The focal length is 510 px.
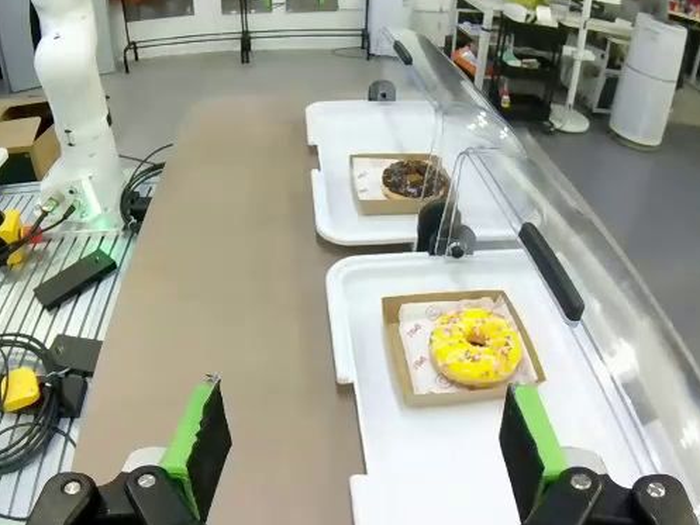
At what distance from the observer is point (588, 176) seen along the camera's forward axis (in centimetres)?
258.8

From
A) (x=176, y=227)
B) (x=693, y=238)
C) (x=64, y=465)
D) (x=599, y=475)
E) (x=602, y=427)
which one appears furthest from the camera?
(x=693, y=238)

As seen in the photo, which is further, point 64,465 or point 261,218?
point 261,218

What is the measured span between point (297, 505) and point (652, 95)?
10.673 feet

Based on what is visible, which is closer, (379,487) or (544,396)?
(379,487)

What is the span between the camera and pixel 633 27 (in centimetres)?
288.4

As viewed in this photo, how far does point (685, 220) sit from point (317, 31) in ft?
10.51

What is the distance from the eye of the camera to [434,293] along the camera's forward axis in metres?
0.55

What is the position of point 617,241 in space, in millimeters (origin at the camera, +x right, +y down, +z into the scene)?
(1238, -91, 2145)

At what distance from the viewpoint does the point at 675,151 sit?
9.750 feet

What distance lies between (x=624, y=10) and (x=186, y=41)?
3522 mm

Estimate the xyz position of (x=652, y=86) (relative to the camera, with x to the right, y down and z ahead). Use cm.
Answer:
(189.3, -107.9, 266.1)

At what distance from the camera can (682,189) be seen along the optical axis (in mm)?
2572

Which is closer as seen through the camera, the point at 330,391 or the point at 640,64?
the point at 330,391

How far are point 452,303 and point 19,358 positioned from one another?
63.3cm

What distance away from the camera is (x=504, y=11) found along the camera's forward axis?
2767 mm

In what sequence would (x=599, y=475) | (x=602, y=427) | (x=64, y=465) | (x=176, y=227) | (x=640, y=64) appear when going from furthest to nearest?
(x=640, y=64) > (x=176, y=227) > (x=64, y=465) > (x=602, y=427) > (x=599, y=475)

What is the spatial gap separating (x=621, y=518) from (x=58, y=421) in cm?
69.9

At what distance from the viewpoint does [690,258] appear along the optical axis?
2.07 meters

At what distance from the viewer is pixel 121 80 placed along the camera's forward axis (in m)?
3.56

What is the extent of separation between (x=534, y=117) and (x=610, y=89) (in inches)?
31.10

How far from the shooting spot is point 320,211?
0.68m

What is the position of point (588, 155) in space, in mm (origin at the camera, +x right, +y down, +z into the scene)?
(1427, -631, 2788)
